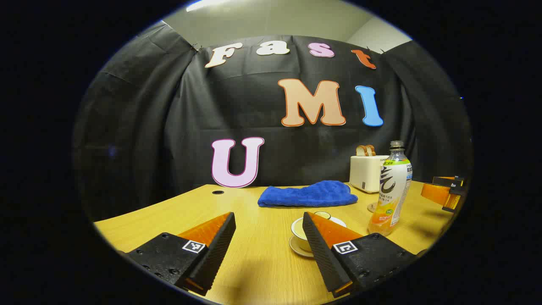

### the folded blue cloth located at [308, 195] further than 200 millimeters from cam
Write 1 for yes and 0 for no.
1

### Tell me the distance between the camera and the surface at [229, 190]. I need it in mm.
592 millimeters

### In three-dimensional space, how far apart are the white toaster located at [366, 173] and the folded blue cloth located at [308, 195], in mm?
254 millimeters

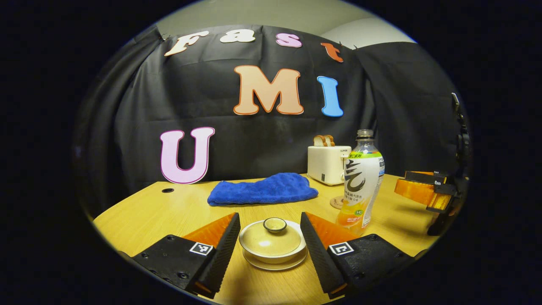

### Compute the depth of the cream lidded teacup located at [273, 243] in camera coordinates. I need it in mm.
111 millimeters

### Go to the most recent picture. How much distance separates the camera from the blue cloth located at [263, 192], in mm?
378 millimeters

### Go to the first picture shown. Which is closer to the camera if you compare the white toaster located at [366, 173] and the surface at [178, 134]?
the white toaster located at [366, 173]

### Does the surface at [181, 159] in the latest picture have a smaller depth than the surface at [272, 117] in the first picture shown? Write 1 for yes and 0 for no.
1

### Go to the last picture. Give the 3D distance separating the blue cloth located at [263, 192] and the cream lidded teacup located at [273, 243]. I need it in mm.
269 millimeters

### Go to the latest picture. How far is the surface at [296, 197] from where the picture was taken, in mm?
353 millimeters

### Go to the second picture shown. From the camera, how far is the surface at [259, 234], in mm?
125 millimeters

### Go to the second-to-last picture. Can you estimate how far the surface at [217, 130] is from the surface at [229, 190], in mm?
367 millimeters

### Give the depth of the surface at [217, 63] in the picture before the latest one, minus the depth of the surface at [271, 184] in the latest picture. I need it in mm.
278 millimeters

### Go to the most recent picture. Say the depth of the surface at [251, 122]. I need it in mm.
615 millimeters

